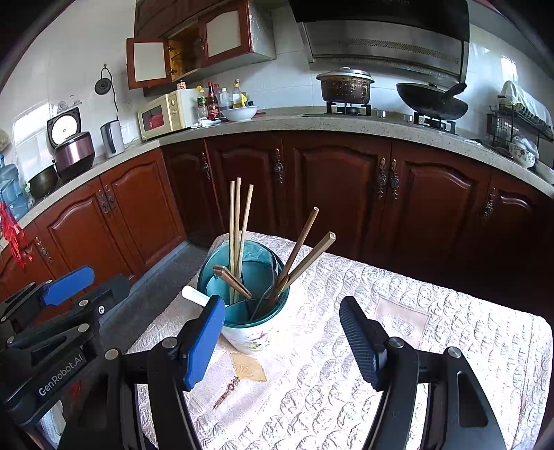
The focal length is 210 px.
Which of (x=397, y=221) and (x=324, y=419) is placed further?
(x=397, y=221)

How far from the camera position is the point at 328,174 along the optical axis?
2.451 feet

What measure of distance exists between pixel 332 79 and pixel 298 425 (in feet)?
3.37

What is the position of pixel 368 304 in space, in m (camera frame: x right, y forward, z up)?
(0.155, 0.338, -0.101)

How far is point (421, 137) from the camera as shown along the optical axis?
0.49m

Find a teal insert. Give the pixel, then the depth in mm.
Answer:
(249, 278), 318 mm

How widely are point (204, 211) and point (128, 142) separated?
97.7 cm

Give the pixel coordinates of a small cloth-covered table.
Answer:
[462,337]

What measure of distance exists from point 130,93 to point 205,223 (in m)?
1.31

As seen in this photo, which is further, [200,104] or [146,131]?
[146,131]

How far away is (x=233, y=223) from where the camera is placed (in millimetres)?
289

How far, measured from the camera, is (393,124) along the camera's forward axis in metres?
0.53

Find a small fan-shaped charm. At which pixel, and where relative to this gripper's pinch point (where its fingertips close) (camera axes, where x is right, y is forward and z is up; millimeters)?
[241,375], offset (-57, 147, -157)

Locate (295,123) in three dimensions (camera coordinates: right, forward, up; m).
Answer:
(0.056, 0.662, 0.434)

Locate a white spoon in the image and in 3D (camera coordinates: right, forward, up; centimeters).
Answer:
(195,297), at (-9.4, 22.2, -5.7)

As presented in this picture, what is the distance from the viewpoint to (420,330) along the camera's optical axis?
0.28 metres

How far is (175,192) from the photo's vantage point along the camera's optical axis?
120.5 cm

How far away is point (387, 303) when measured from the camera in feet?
1.06

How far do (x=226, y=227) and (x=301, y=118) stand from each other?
73.6cm

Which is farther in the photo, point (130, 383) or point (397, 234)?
point (397, 234)

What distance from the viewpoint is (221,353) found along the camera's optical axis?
1.011 feet
